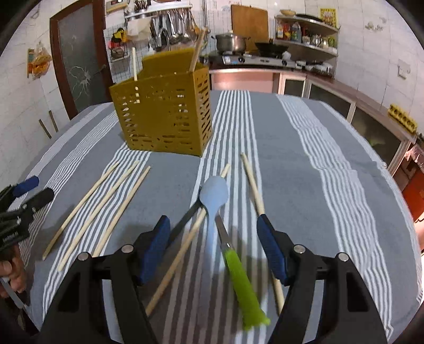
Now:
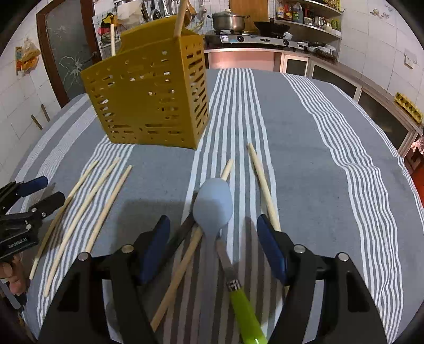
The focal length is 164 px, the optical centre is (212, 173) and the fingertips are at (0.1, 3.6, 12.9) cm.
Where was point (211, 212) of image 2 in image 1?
[213, 197]
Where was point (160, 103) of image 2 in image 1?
[175, 120]
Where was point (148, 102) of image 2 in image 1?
[165, 119]
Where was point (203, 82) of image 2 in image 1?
[208, 104]
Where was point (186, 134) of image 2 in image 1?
[194, 145]
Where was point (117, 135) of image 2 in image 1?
[137, 142]
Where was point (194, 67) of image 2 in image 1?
[202, 93]
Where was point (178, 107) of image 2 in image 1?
[189, 124]
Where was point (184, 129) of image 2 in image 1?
[193, 140]
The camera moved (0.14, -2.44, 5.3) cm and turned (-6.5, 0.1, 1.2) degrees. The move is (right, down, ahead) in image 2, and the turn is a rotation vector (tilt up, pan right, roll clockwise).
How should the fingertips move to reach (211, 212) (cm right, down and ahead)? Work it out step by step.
Same point in image 1: (213, 197)
Lens distortion: small
Corrected for the turn = (213, 197) rotated by (6.5, -0.1, -1.2) degrees = (213, 178)
Shift in y = 178 - 212 = -34 px
Pixels from centre = 178 - 173 = 5 px
Depth = (focal length · move down - pixels from centre · move ahead) / shift = (164 · (-2.44) - 5 · 5.3) / (-34) = (-400.16 - 26.5) / (-34) = -426.66 / (-34) = 12.5 cm
Right of the camera = (x - centre x) · depth / focal length = (211 - 212) · 12.5 / 164 = -0.1 cm
Down from the camera = (y - centre y) · depth / focal length = (212 - 173) · 12.5 / 164 = 3.0 cm
From the fingertips = (right, down, depth) - fingertips = (-0.1, 3.0, 12.5) - (0.1, 3.6, 12.9) = (-0.2, -0.6, -0.4) cm
Between the fingers? yes
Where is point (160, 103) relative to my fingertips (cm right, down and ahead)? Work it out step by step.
Same point in image 1: (175, 120)
Lens distortion: too large to triangulate
Estimated depth ≈ 15.4 cm
Right of the camera ≈ -5.4 cm
Down from the camera ≈ -7.3 cm
From the fingertips = (right, down, depth) - fingertips = (-5.4, -7.3, 15.4) - (0.1, 3.6, 12.9) = (-5.5, -10.9, 2.5) cm
Between the fingers? no
